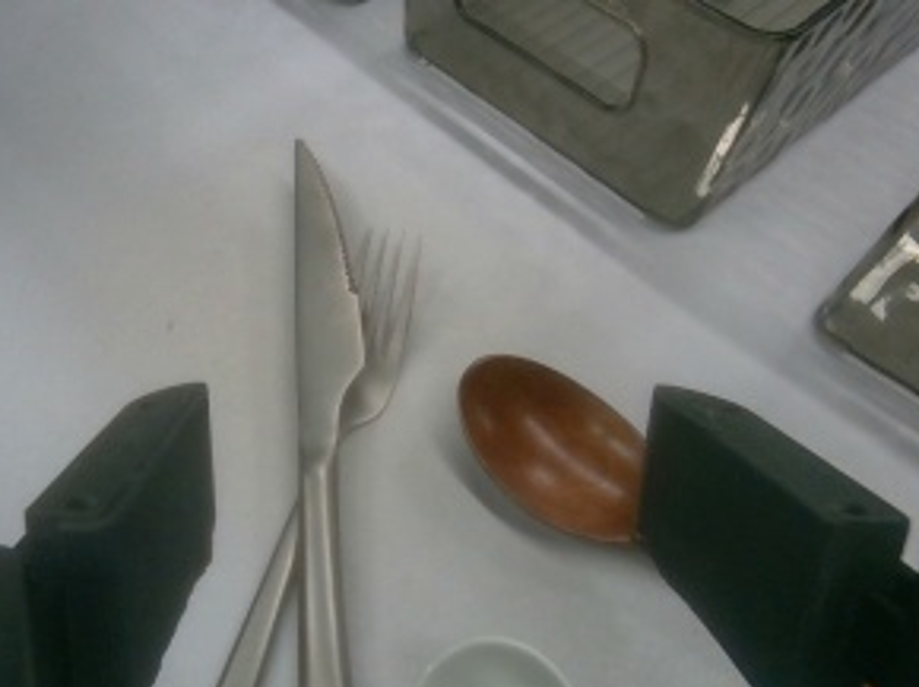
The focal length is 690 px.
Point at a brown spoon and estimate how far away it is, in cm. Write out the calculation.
Position in the image: (559, 447)
Endpoints: (520, 503), (589, 393)
Size in pixels = sqrt((589 - 520)**2 + (503 - 393)**2) = 130 px
Actual size ~ 3.7 cm
Depth = focal length * actual size / size in pixels = 690 * 3.7 / 130 = 19.6 cm
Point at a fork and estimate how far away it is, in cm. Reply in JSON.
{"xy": [385, 283], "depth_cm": 24.0}
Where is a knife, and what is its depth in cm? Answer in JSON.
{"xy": [327, 340], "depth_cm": 20.9}
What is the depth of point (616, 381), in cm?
21.8
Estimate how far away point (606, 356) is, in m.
0.222
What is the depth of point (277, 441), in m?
0.211
